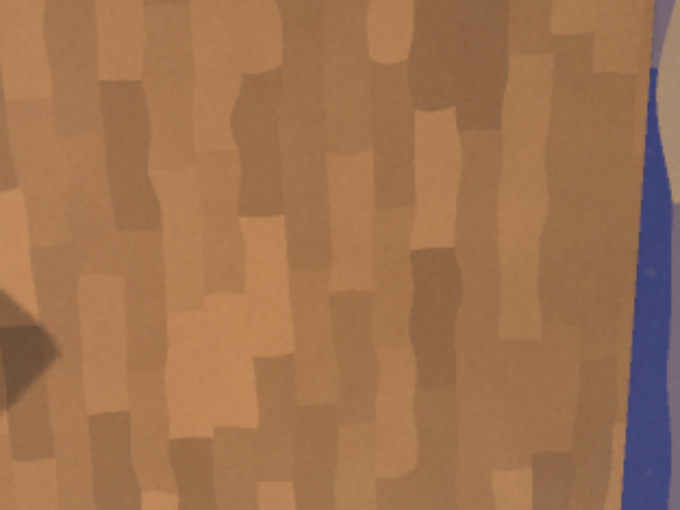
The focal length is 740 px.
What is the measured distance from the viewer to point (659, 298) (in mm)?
151

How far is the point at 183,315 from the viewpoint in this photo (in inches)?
5.74

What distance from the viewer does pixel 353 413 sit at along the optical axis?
150 millimetres

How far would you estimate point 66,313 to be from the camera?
144mm

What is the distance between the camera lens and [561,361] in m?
0.151
